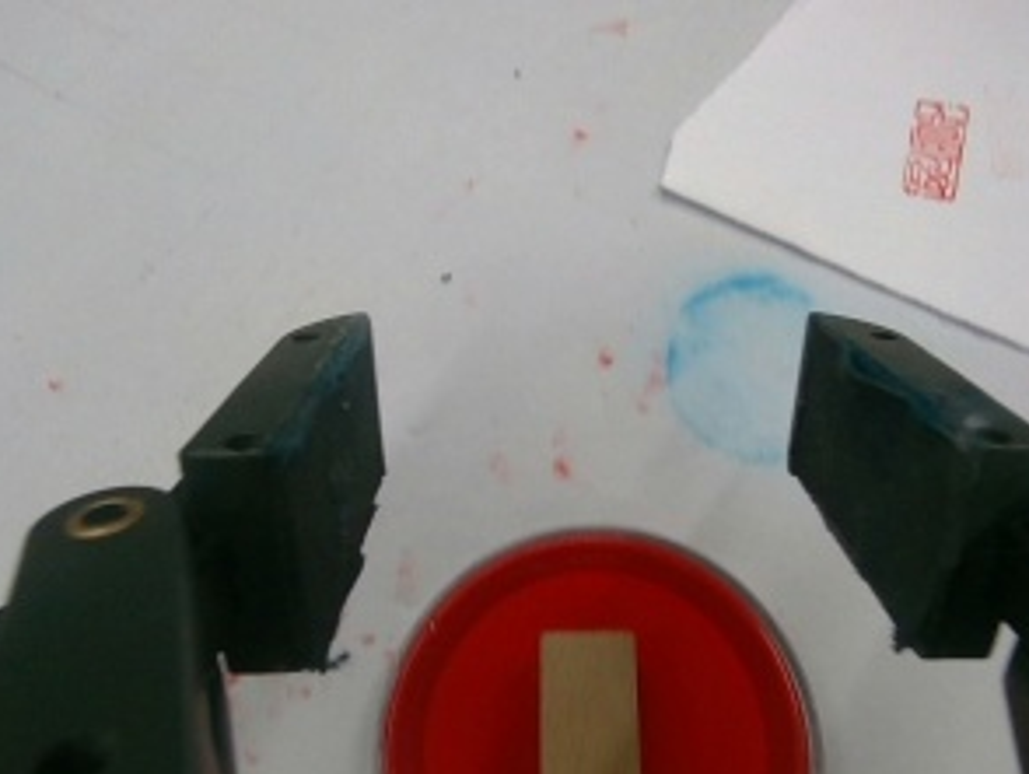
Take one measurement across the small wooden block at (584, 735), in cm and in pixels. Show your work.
Physical size: about 1.5 cm
Endpoints: (540, 735), (638, 735)
Size in the image = 638 - 540 = 98 px
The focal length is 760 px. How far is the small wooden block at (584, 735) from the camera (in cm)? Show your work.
Depth = focal length * physical size / size in the image = 760 * 1.5 / 98 = 11.6 cm
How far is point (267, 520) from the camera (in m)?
0.076
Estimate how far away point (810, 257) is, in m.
0.188
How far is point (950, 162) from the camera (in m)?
0.194
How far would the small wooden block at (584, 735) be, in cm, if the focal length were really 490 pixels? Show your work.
Depth = focal length * physical size / size in the image = 490 * 1.5 / 98 = 7.5 cm
